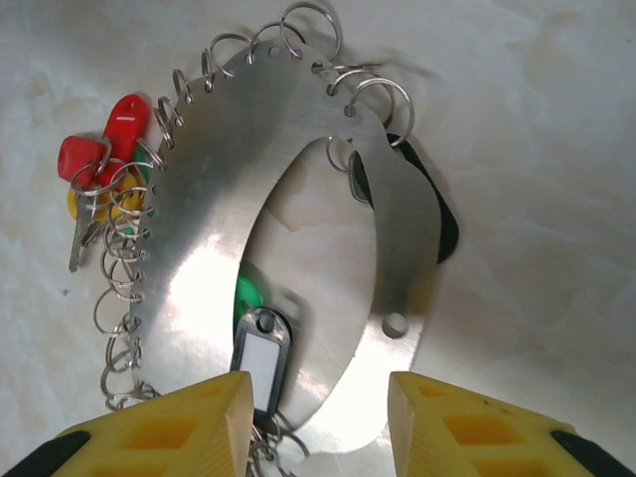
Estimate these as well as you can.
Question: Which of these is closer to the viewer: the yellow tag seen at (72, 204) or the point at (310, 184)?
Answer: The point at (310, 184).

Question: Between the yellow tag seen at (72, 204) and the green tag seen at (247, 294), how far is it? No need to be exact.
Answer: ~0.10 m.

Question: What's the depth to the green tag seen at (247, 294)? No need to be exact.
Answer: ~0.15 m.

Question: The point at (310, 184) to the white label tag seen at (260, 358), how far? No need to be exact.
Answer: ~0.07 m.

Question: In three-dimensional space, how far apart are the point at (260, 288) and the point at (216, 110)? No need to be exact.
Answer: ~0.07 m.

